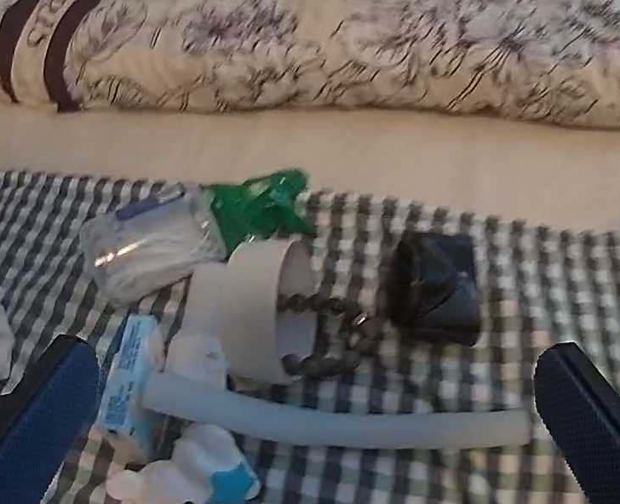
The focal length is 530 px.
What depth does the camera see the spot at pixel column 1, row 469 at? 0.069 metres
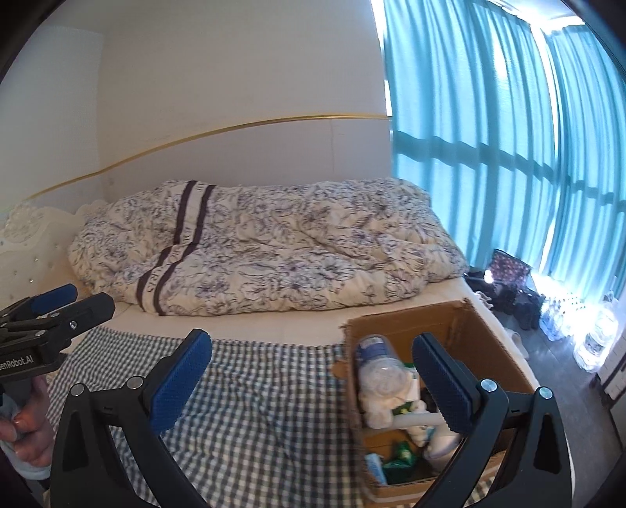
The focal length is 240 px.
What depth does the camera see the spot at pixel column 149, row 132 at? 1.122 metres
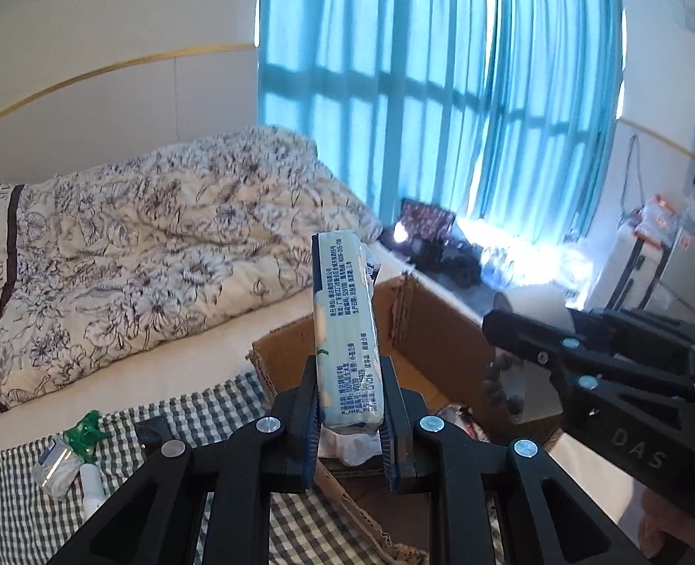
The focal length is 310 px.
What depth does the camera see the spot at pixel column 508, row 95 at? 1.646 metres
